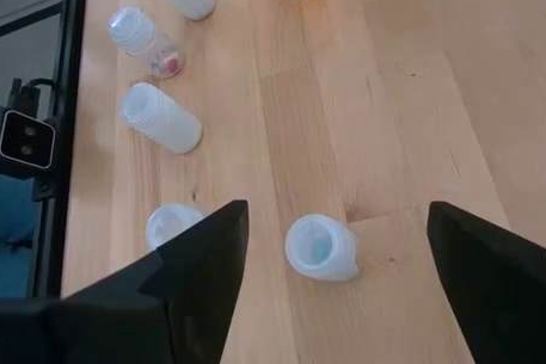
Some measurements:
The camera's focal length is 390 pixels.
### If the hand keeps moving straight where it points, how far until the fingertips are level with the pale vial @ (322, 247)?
7.3 cm

